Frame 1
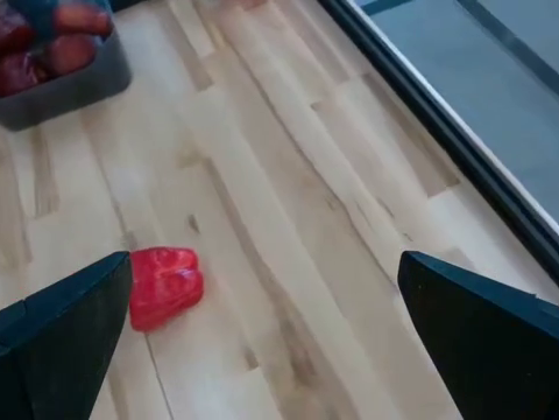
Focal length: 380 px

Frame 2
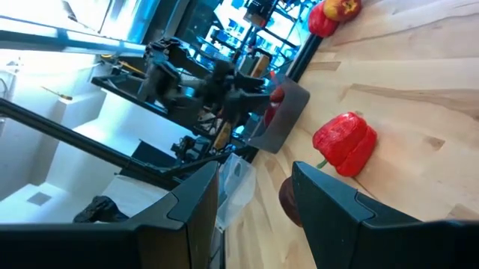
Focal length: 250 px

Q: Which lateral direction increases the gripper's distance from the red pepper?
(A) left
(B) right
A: A
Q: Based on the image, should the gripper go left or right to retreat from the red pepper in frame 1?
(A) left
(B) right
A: B
